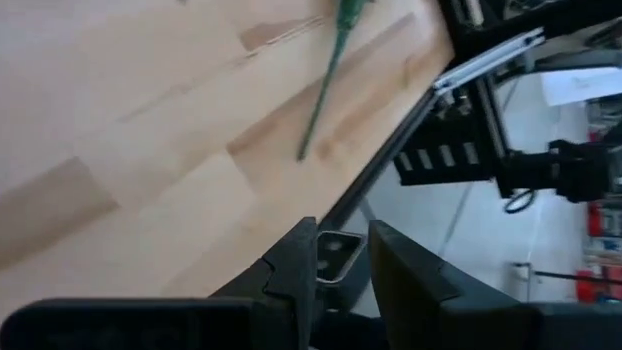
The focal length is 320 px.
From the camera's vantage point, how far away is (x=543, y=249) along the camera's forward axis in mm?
4045

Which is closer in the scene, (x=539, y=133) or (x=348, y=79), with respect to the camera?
(x=348, y=79)

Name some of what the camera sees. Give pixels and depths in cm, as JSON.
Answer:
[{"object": "black frame rail", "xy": [414, 127], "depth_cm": 38.5}]

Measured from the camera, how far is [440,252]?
2226 mm

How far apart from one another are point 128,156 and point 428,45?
408 millimetres

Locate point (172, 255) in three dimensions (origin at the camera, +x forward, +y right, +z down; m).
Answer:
(0.184, -0.079, 0.046)

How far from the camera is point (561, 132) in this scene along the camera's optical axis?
496.9 cm

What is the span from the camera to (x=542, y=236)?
13.324 feet

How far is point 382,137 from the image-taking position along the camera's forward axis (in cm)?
34.3

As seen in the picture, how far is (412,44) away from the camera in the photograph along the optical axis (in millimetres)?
408

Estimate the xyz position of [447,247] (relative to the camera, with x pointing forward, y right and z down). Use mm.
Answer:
(2304, 983, 521)

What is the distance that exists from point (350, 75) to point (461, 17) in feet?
0.968

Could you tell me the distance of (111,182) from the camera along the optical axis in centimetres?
16.6

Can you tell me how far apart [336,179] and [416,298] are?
218mm

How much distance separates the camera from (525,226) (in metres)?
3.660

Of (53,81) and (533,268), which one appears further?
(533,268)

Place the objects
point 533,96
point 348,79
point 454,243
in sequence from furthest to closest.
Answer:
point 533,96, point 454,243, point 348,79

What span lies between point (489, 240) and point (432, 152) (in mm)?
2733
